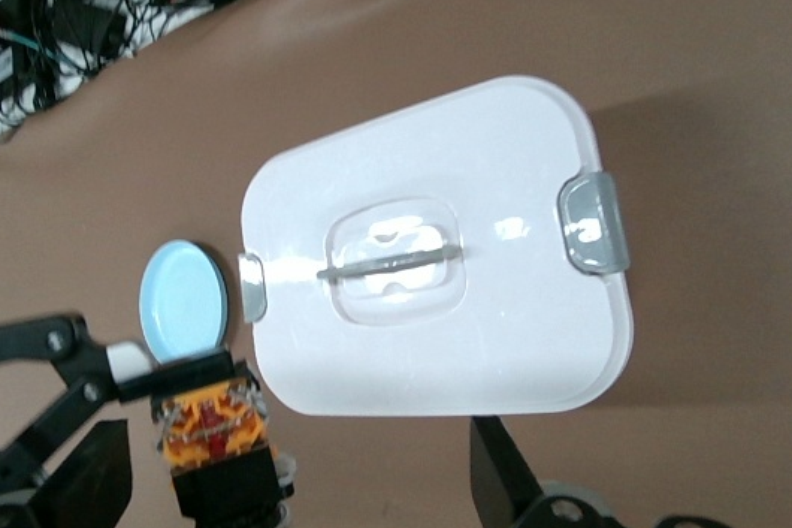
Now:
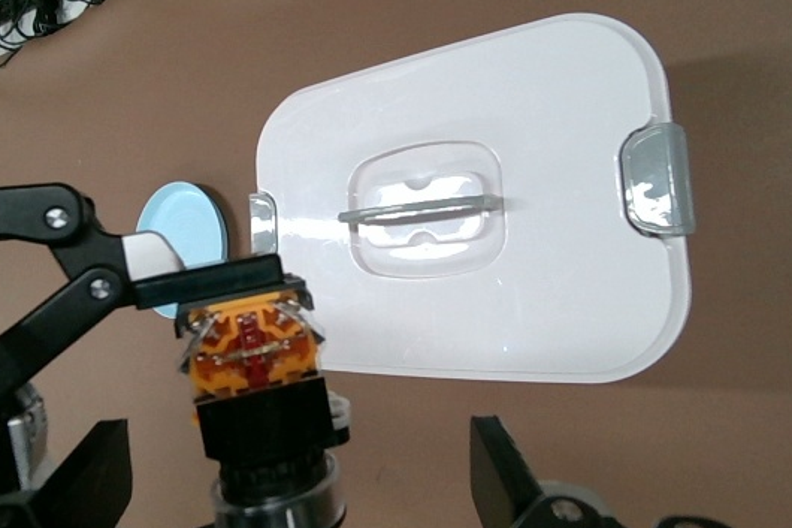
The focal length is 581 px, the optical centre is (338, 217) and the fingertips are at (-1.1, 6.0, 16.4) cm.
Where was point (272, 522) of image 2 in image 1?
out of view
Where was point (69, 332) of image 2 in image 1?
[69, 428]
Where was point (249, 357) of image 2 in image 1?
[209, 434]
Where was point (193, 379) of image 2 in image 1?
[167, 456]
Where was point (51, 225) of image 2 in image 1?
[51, 347]
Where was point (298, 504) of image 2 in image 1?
out of view
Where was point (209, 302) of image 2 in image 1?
[176, 394]
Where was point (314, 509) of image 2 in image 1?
out of view
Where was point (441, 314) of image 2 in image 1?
[416, 357]
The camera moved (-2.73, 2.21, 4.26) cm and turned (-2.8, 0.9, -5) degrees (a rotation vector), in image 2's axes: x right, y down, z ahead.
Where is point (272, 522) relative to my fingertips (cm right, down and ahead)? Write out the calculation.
In image 1: out of view, so can't triangulate
Depth by eye ≈ 16.4 cm
Right of the camera = (x − centre x) × depth / focal length = (272 − 338) × 16.4 / 581 = -1.9 cm
Down from the camera = (y − centre y) × depth / focal length = (522 − 217) × 16.4 / 581 = 8.6 cm
From the fingertips = (right, down, depth) − fingertips = (-1.9, 8.6, 16.4) − (-1.1, 6.0, 16.4) = (-0.8, 2.6, 0.0) cm
Would the fingertips close on that exact spot? no
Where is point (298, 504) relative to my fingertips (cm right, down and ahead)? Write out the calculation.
In image 1: out of view, so can't triangulate
Depth by eye ≈ 16.5 cm
Right of the camera = (x − centre x) × depth / focal length = (298 − 338) × 16.5 / 581 = -1.1 cm
Down from the camera = (y − centre y) × depth / focal length = (504 − 217) × 16.5 / 581 = 8.2 cm
From the fingertips = (right, down, depth) − fingertips = (-1.1, 8.2, 16.5) − (-1.1, 6.0, 16.4) = (0.0, 2.2, 0.1) cm
Would the fingertips close on that exact spot? no
